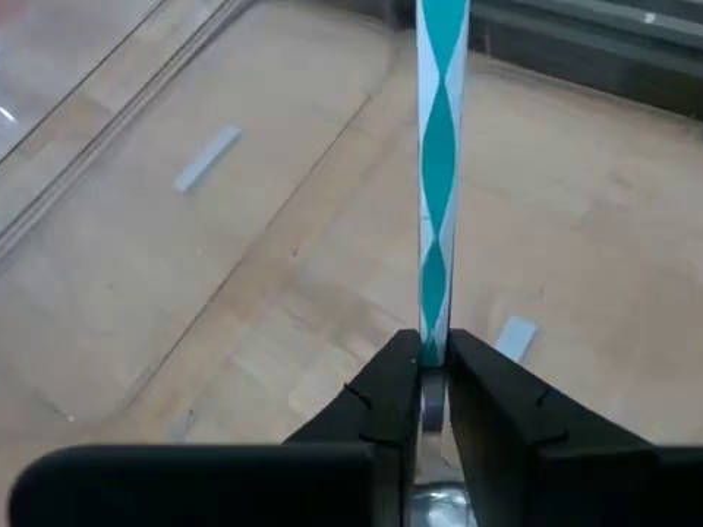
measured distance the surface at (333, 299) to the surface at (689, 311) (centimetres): 11.6
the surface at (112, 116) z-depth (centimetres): 26.4
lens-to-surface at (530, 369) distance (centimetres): 14.0
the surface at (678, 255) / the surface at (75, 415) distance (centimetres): 22.4
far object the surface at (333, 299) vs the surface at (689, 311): surface at (333, 299)
